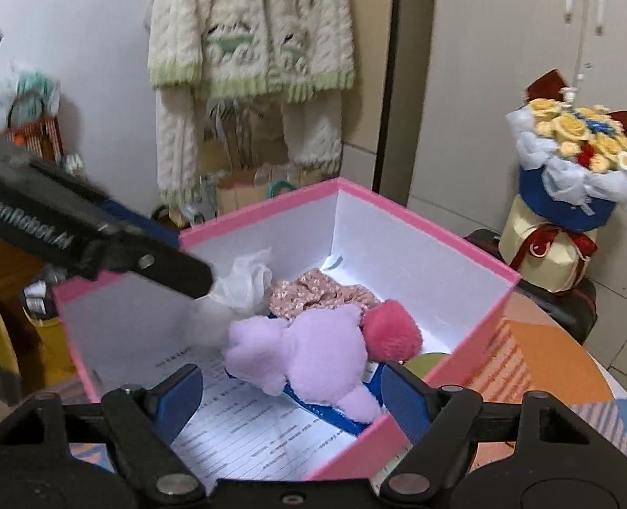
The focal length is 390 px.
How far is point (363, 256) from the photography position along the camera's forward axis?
0.402m

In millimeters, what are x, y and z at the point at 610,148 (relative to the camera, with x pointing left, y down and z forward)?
(-471, -175, 473)

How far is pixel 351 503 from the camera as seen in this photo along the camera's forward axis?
0.051 metres

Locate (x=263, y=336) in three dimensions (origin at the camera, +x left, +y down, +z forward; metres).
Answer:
(0.035, 0.059, 0.274)

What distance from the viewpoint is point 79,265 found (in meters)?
0.120

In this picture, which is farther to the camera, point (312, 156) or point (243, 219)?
point (312, 156)

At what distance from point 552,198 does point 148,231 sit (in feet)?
1.955

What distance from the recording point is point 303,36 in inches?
37.17

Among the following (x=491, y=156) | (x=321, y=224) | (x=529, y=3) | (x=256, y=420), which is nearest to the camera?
(x=256, y=420)

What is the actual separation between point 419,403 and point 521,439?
41 mm

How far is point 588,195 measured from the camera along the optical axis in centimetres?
50.8

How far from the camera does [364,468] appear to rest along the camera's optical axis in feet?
0.690

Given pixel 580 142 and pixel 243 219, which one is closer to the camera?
pixel 243 219

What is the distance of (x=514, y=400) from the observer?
12.21 inches

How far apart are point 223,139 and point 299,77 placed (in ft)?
1.866

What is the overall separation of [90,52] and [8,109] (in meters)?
0.366

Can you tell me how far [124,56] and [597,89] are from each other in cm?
146.3

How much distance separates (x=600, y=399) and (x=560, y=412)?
36.5 cm

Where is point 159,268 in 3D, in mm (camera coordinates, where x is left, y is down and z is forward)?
(63, 5, 153)

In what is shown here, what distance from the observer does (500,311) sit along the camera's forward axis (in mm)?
268

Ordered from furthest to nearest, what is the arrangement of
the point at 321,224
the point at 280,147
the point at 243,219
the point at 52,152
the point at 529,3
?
the point at 280,147 → the point at 52,152 → the point at 529,3 → the point at 321,224 → the point at 243,219

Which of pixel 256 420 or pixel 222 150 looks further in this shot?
pixel 222 150

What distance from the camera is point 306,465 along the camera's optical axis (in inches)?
9.85
